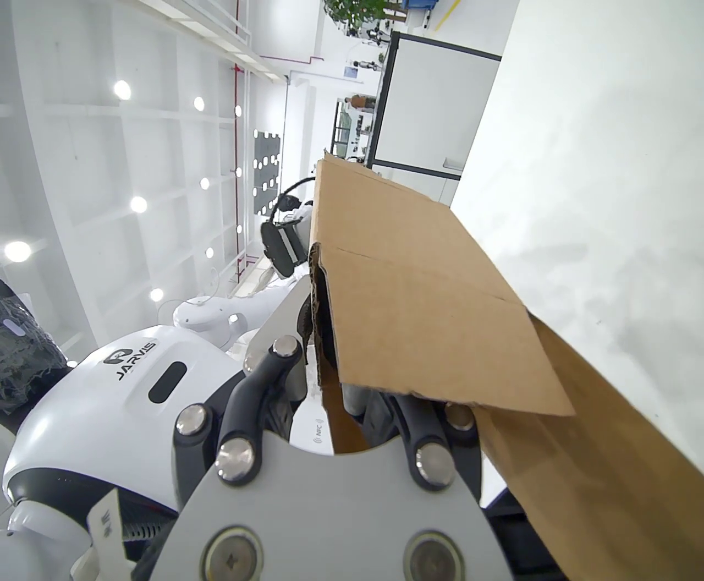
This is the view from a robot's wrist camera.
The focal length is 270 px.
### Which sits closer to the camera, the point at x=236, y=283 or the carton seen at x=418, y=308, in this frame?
carton seen at x=418, y=308

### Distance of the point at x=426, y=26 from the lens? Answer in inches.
170.8

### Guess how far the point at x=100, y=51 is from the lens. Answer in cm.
296.2

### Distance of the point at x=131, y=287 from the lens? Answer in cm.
396.5

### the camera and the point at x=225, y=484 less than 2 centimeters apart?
No.

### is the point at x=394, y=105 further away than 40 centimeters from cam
Yes.

